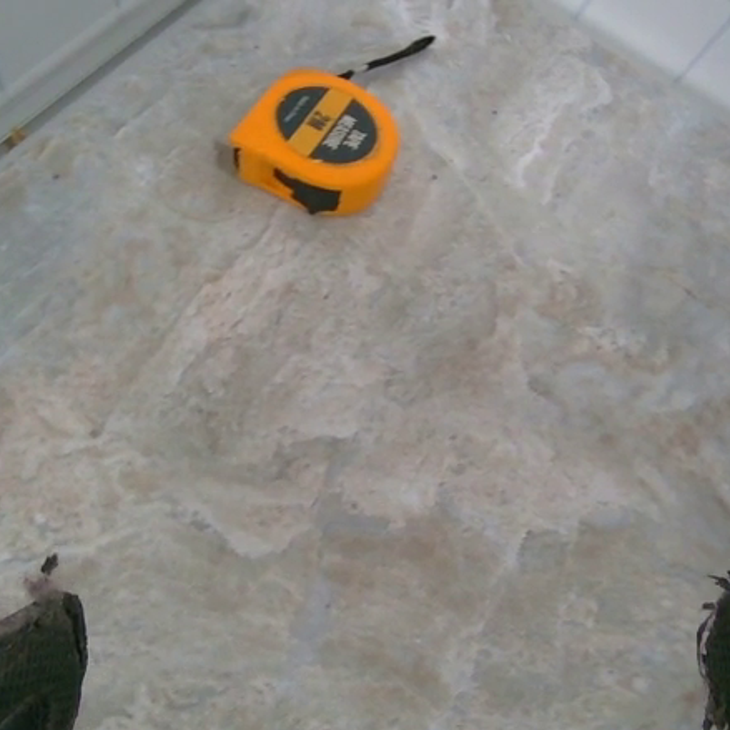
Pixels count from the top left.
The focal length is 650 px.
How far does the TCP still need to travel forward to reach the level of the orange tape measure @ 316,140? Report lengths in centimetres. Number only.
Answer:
20.0
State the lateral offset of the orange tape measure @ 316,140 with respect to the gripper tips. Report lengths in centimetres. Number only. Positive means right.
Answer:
-3.0
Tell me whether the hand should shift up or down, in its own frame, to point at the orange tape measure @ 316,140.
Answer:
up
